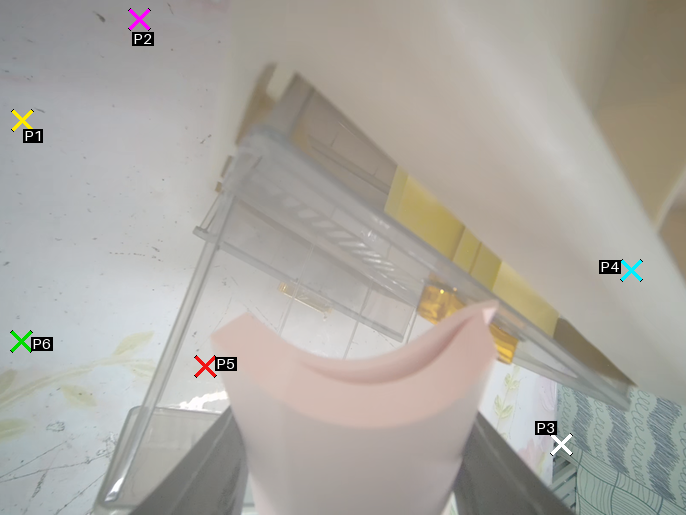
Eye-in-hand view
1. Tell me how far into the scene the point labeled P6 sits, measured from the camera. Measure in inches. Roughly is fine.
8
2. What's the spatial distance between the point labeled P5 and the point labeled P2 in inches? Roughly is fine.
10
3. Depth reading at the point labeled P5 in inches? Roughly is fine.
10
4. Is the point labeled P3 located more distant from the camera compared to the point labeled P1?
Yes
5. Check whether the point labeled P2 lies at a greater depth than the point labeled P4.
Yes
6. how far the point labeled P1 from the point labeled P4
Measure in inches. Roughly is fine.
13
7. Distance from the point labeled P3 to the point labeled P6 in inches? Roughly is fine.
33
